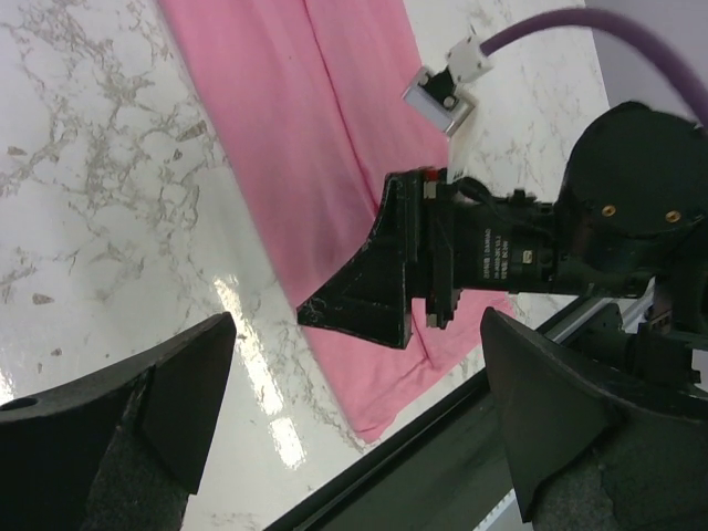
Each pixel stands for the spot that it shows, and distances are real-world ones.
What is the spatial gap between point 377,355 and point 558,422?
0.306 meters

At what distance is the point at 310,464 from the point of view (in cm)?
35.3

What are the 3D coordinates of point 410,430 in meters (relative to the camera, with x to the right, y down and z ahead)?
(0.049, 0.157, 0.415)

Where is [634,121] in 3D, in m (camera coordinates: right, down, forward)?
(0.111, -0.059, 0.174)

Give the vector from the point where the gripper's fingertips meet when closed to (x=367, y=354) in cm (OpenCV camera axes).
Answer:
(0.8, 5.9, 23.8)

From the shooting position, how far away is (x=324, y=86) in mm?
380

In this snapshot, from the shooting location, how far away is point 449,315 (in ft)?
0.846

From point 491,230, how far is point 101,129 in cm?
25.8

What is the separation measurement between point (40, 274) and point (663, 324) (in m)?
0.358

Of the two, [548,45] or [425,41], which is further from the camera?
[548,45]

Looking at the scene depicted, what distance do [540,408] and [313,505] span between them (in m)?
0.311

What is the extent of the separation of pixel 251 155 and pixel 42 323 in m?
0.180

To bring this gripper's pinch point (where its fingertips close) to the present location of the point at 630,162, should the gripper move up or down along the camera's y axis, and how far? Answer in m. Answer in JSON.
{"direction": "up", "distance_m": 0.061}

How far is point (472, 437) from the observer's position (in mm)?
454

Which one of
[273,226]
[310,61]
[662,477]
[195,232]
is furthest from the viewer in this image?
[310,61]

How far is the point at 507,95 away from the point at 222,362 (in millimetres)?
503

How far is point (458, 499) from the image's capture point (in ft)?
1.429

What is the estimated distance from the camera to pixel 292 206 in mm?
356

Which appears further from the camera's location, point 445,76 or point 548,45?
point 548,45

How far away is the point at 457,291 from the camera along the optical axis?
0.884 ft

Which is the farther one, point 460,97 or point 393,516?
point 393,516

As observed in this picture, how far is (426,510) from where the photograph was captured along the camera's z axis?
1.353ft

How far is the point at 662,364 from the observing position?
45.8 centimetres

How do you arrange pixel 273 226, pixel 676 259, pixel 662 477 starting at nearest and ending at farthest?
pixel 662 477 → pixel 676 259 → pixel 273 226

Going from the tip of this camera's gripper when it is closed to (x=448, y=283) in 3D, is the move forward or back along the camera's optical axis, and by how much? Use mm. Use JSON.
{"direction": "forward", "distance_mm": 101}

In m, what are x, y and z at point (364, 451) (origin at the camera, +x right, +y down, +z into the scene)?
(0.004, 0.163, 0.382)

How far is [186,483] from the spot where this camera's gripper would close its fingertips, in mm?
69
